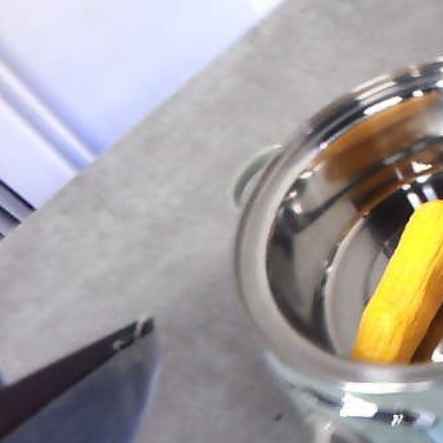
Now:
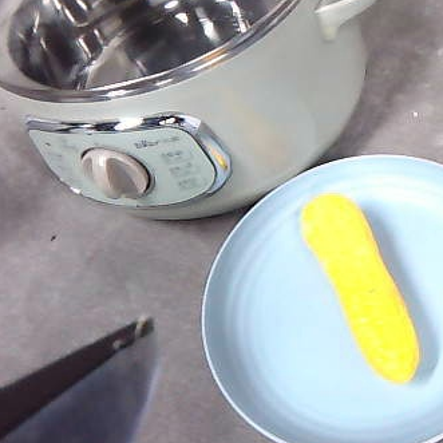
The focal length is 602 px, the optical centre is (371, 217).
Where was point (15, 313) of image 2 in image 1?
out of view
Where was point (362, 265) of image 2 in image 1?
out of view
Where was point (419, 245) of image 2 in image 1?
out of view
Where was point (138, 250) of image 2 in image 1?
out of view
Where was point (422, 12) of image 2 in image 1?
out of view
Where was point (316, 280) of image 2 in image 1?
out of view
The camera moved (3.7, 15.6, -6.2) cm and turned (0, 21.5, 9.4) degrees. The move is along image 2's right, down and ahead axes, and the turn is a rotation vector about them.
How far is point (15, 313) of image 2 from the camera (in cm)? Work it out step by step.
Same point in image 1: out of view, so can't triangulate
Estimated depth ≈ 42.0 cm
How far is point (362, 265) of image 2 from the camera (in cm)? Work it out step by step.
Same point in image 1: out of view, so can't triangulate
Estimated depth ≈ 35.3 cm
